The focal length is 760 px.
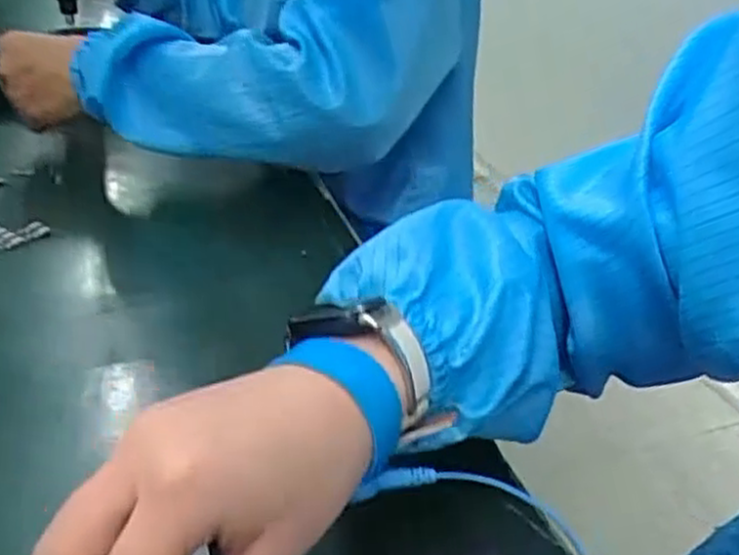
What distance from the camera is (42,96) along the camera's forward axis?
639 millimetres

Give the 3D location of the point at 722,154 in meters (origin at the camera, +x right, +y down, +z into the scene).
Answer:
(0.123, -0.042, 0.263)

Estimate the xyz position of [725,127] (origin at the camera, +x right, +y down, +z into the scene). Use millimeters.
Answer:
(123, -52, 262)

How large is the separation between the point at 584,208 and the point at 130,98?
0.380 metres

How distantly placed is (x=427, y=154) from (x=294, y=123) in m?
0.181

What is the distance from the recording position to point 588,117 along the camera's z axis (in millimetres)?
918

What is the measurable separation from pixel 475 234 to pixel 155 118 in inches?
13.64

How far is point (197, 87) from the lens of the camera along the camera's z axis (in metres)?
0.572

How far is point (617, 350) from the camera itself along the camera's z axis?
0.346 m

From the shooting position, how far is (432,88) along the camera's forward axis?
62.7cm

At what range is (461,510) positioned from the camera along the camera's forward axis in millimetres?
306

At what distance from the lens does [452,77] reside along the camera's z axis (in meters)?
0.645

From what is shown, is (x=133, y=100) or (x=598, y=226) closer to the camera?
(x=598, y=226)

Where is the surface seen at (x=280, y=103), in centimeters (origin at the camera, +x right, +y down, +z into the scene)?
(-6.5, -12.8, 56.2)

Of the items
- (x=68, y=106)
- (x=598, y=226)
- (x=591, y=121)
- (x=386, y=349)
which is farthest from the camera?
(x=591, y=121)

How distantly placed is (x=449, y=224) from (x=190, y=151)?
33.7 centimetres

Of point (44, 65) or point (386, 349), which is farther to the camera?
point (44, 65)

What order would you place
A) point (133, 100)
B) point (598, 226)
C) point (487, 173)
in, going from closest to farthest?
point (598, 226), point (133, 100), point (487, 173)

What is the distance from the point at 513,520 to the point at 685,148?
0.525ft

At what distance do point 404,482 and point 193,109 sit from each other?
0.378 m

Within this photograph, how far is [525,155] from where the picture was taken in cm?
79.8

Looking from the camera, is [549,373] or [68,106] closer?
[549,373]

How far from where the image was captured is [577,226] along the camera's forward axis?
330 mm
